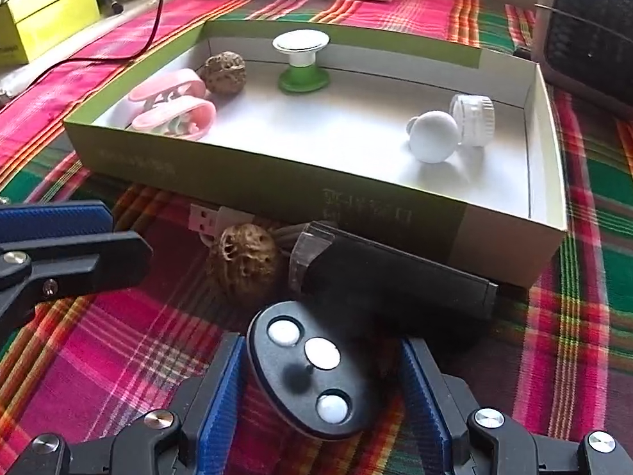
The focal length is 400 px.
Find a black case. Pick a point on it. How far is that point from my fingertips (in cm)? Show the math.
Where the fingertips would meet: at (322, 353), depth ≈ 12.9 cm
Black case: at (399, 279), depth ≈ 11.8 cm
Forward = object depth − fingertip depth = 11.8 − 12.9 = -1.1 cm
Right of the fingertips ≈ 2.3 cm
Down from the fingertips ≈ -2.6 cm
Distance = √(forward² + right² + down²) = √((-1.1)² + 2.3² + (-2.6)²) = 3.6 cm
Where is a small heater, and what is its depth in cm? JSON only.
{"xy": [614, 26], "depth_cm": 18.3}
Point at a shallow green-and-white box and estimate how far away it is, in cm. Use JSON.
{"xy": [386, 199], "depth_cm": 13.4}
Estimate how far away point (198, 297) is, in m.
0.146
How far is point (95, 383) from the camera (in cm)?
12.3
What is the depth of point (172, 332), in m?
0.136
